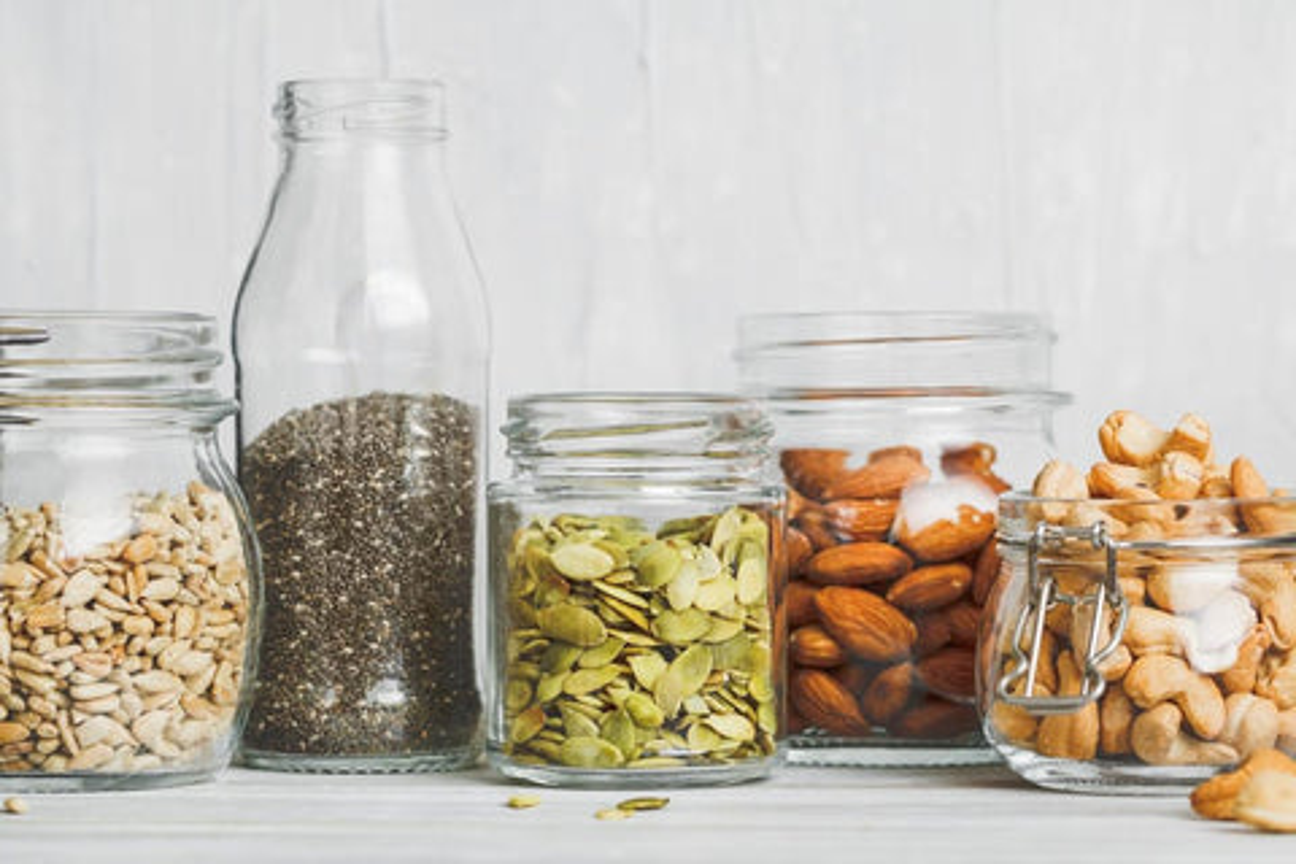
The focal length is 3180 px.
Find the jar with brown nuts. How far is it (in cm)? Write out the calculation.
Pixel: (895, 514)
Endpoints: (878, 762), (911, 314)
Size in pixels = √((911 − 878)² + (762 − 314)²) = 449 px
True size ≈ 11.4 cm
Depth = focal length × true size ÷ size in pixels = 3180 × 11.4 ÷ 449 = 80.7 cm
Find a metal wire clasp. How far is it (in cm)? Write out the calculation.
Pixel: (1051, 600)
Endpoints: (1043, 714), (1086, 527)
Size in pixels = √((1086 − 1043)² + (714 − 527)²) = 192 px
True size ≈ 4.5 cm
Depth = focal length × true size ÷ size in pixels = 3180 × 4.5 ÷ 192 = 74.5 cm
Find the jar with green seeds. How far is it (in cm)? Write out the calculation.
Pixel: (635, 592)
Endpoints: (630, 784), (638, 395)
Size in pixels = √((638 − 630)² + (784 − 395)²) = 389 px
True size ≈ 9.3 cm
Depth = focal length × true size ÷ size in pixels = 3180 × 9.3 ÷ 389 = 76.0 cm
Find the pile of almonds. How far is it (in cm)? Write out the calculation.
Pixel: (886, 589)
Endpoints: (873, 733), (900, 446)
Size in pixels = √((900 − 873)² + (733 − 446)²) = 288 px
True size ≈ 7.2 cm
Depth = focal length × true size ÷ size in pixels = 3180 × 7.2 ÷ 288 = 79.5 cm
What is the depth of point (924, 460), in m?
0.812
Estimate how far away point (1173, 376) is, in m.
0.911
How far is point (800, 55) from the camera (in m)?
0.905
